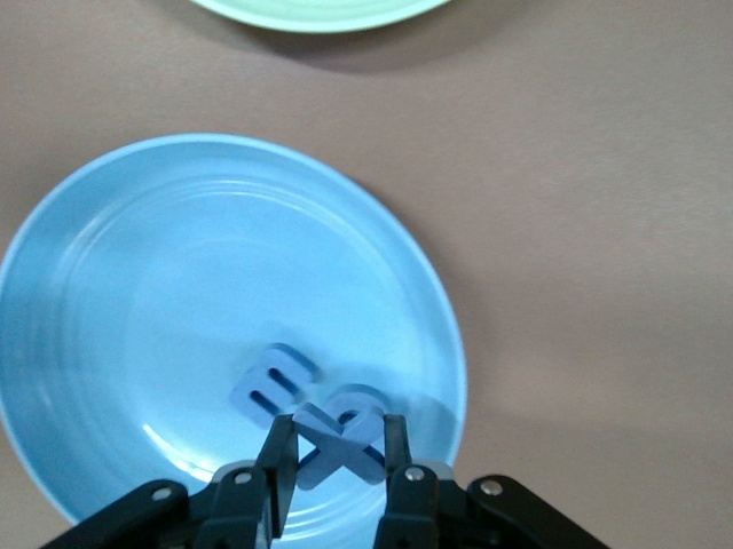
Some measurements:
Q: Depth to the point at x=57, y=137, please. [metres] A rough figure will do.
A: Depth: 0.20 metres.
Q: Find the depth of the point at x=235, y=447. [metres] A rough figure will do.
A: The point at x=235, y=447 sits about 0.22 metres away.
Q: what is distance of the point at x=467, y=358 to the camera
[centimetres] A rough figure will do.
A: It's 20 centimetres away.
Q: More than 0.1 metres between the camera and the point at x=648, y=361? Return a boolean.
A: True
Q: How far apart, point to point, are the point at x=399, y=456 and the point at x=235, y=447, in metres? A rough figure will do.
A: Somewhere around 0.12 metres.
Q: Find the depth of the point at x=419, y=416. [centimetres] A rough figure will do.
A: It's 20 centimetres away.
